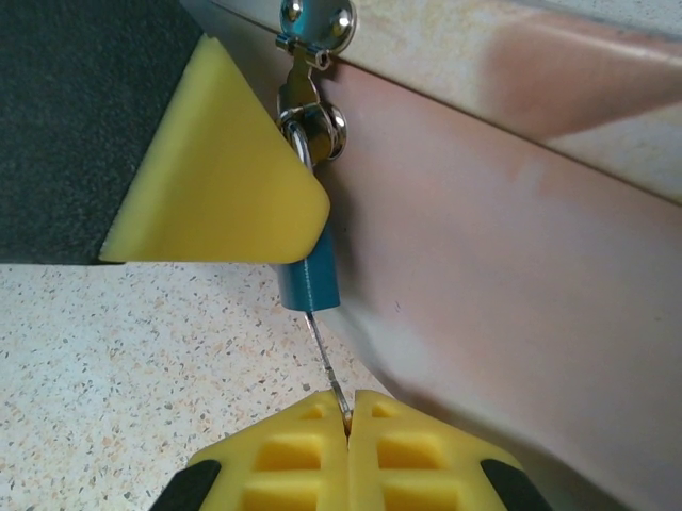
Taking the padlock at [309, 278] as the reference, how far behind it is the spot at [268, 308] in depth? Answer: approx. 0.142 m
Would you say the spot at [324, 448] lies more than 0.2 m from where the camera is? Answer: no
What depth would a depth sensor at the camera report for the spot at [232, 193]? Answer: approx. 0.066 m
